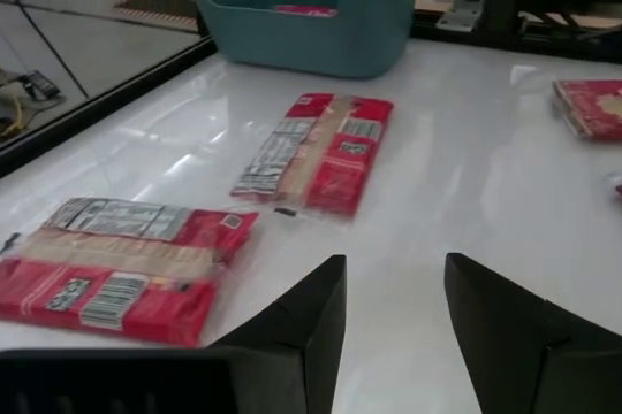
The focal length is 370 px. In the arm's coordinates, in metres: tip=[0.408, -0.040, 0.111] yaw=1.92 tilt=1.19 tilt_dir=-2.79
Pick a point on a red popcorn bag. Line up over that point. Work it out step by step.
Red popcorn bag: at (113, 271)
Going straight down, the gripper lands: below the image
Gap right in the image: about -0.167 m
Gap up in the image: about 0.079 m
Image right, in the arm's axes = (cos(yaw), sin(yaw)) = (cos(1.92), sin(1.92)) = (-0.342, 0.940)
Image up, in the arm's axes = (-sin(yaw), cos(yaw)) = (-0.940, -0.342)
Move = gap right * image right + gap up * image up = -0.167 * (-0.342, 0.940) + 0.079 * (-0.940, -0.342) = (-0.017, -0.184) m
New position = tip + move = (0.408, -0.040) + (-0.017, -0.184) = (0.391, -0.224) m
Length of the move = sqrt((-0.017)^2 + (-0.184)^2) = 0.185 m
Already lined up (within 0.02 m)? 0.185 >= 0.02, so no
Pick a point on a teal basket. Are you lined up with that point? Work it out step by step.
Teal basket: at (347, 45)
Going straight down, the gripper lands: below the image
Gap right in the image: about -0.027 m
Gap up in the image: about 0.353 m
Image right, in the arm's axes = (cos(yaw), sin(yaw)) = (cos(1.92), sin(1.92)) = (-0.342, 0.940)
Image up, in the arm's axes = (-sin(yaw), cos(yaw)) = (-0.940, -0.342)
Move = gap right * image right + gap up * image up = -0.027 * (-0.342, 0.940) + 0.353 * (-0.940, -0.342) = (-0.323, -0.146) m
New position = tip + move = (0.408, -0.040) + (-0.323, -0.146) = (0.085, -0.186) m
Length of the move = sqrt((-0.323)^2 + (-0.146)^2) = 0.354 m
Lined up (within 0.02 m)? 0.354 >= 0.02, so no
